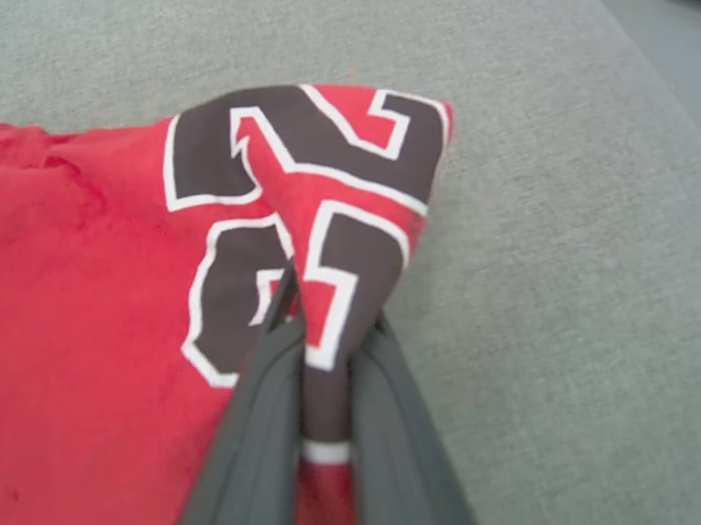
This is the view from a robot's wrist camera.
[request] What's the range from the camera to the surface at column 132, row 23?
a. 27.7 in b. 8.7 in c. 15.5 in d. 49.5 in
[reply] b. 8.7 in
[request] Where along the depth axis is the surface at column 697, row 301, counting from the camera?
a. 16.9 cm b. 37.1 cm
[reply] a. 16.9 cm
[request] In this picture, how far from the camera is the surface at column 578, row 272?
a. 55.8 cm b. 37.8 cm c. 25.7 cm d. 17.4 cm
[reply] d. 17.4 cm
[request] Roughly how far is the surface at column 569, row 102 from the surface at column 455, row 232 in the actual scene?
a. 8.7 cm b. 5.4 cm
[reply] a. 8.7 cm
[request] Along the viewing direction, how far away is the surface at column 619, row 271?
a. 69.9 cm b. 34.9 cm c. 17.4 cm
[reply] c. 17.4 cm
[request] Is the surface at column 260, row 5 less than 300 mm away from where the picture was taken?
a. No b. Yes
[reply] b. Yes
